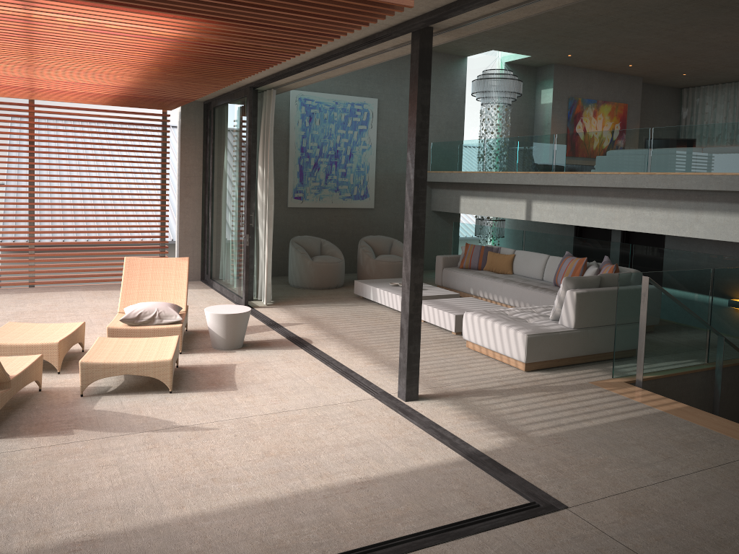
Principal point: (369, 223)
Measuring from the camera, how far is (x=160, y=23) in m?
4.31

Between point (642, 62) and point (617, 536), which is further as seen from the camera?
point (642, 62)

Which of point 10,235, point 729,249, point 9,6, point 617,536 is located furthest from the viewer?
point 10,235

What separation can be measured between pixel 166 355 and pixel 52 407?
2.93 ft

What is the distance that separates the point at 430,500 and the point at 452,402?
1597 mm

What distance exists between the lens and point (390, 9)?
12.3 feet

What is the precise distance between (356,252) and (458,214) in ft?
7.90

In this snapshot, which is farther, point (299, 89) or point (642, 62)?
point (642, 62)

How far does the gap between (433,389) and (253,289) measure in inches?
175

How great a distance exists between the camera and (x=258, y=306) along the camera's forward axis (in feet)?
28.2

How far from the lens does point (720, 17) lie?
931cm

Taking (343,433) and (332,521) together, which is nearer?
(332,521)

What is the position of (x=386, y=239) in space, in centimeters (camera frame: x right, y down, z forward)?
(30, 28, 1123)

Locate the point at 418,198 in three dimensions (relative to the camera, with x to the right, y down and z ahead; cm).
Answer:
(38, -19, 499)

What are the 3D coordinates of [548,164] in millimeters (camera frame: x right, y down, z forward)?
(2718, -889, 9664)

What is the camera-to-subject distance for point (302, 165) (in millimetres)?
11312

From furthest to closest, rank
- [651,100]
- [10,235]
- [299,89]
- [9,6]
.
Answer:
[651,100], [10,235], [299,89], [9,6]

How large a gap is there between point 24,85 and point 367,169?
5934 mm

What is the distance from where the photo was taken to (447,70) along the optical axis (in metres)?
12.6

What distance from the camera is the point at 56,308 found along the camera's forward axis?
26.8ft

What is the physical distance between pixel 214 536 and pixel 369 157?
9.26 m

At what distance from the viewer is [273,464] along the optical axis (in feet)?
12.9

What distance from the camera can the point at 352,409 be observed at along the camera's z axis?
194 inches
